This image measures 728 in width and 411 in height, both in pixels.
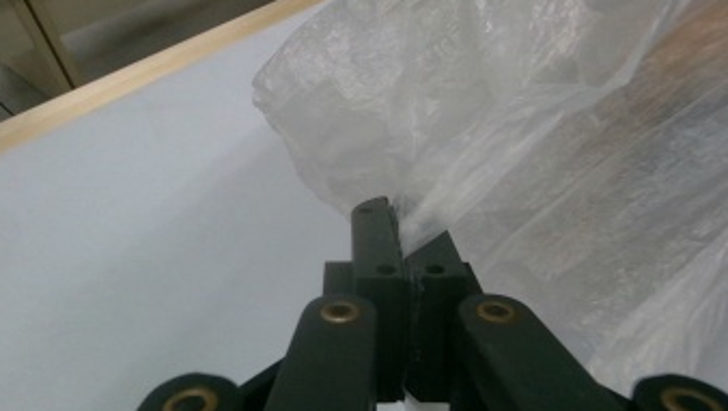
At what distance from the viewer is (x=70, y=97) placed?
14.99 inches

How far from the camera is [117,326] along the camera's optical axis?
0.222m

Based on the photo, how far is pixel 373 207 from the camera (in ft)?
0.362

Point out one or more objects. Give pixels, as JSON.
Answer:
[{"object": "bag", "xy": [582, 130]}]

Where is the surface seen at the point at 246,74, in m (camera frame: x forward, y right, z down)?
(0.366, -0.093, -0.104)

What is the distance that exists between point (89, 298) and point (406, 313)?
21.4cm

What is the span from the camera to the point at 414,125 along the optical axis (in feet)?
0.405

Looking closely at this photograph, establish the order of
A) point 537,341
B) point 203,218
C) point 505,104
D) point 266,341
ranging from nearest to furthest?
1. point 537,341
2. point 505,104
3. point 266,341
4. point 203,218

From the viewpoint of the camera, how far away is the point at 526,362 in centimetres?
6.2

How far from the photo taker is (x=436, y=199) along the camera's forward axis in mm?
104

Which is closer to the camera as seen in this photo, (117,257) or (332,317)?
(332,317)

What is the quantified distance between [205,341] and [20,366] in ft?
0.279

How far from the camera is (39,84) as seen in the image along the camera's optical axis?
1.418 metres

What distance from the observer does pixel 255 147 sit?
0.309 meters

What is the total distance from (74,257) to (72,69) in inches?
56.30

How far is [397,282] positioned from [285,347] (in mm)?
152

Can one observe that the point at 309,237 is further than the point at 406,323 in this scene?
Yes

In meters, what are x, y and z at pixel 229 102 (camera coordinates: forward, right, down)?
(0.342, -0.100, -0.076)
